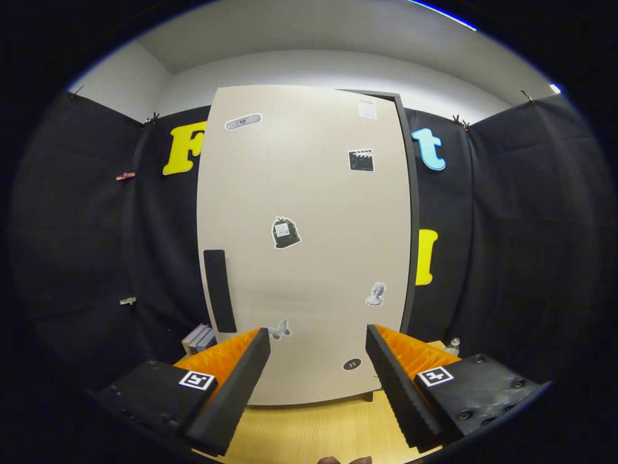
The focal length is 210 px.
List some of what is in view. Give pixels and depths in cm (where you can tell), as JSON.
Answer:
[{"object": "dark vertical handle", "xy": [219, 290]}, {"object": "tall beige shoe cabinet", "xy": [311, 193], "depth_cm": 33.0}]

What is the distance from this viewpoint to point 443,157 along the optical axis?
93.0 cm

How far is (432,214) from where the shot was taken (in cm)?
94.0

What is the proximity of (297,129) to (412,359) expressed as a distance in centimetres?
37.2

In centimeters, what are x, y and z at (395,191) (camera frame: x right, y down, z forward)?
(15.9, -8.8, 36.2)

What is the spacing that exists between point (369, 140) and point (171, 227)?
903 mm

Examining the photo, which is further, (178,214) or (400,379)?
(178,214)

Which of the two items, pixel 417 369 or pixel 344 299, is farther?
pixel 344 299

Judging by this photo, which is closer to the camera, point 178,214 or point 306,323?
point 306,323

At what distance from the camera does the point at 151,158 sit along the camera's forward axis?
80.9 cm

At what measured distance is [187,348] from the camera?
468 mm

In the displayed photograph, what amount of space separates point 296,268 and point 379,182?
224mm

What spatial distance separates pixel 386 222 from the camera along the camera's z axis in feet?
1.181

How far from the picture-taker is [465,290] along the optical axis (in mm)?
937

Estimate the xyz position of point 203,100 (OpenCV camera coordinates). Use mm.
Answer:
(-614, -869, 870)

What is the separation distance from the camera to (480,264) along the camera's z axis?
85.9 cm

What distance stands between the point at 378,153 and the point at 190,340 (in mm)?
763

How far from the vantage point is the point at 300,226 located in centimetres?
32.8
